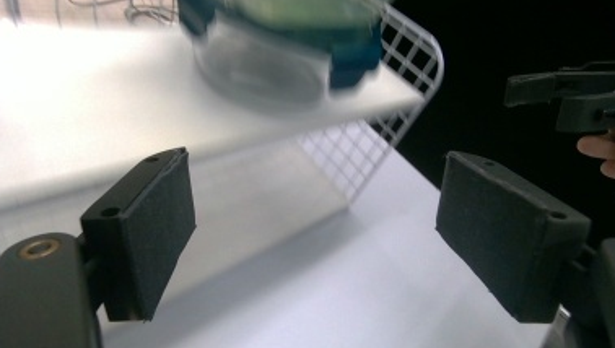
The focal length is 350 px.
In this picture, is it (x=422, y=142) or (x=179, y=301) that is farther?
(x=422, y=142)

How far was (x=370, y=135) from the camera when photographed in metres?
0.694

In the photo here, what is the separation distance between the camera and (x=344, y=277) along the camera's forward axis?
1.429 ft

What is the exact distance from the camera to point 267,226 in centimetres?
42.6

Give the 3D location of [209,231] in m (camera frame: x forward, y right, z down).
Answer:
(0.389, -0.110, 0.065)

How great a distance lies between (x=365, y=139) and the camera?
0.675 meters

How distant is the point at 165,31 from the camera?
0.985 feet

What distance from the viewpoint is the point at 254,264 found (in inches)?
15.66

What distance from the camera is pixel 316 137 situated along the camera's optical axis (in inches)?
24.00

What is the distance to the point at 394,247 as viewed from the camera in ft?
1.654

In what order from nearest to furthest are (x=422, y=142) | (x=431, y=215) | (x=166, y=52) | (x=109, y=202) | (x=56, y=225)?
(x=109, y=202), (x=166, y=52), (x=56, y=225), (x=431, y=215), (x=422, y=142)

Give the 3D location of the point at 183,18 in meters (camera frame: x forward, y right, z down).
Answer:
(0.231, -0.082, -0.103)

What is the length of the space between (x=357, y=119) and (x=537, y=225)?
0.251 meters

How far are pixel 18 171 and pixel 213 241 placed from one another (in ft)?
0.768

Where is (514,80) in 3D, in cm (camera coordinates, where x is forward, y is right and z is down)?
(31.1, 17.8, -8.0)

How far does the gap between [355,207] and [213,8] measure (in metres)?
0.374

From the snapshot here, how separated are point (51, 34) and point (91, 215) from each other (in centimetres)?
25.0

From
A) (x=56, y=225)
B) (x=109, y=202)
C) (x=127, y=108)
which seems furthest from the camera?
(x=56, y=225)

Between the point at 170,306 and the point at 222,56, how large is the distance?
237 millimetres

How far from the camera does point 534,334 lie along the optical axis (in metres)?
0.492

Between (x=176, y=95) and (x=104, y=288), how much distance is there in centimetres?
19.8

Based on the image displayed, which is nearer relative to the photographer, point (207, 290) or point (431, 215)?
point (207, 290)

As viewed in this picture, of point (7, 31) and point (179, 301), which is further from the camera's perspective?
point (179, 301)
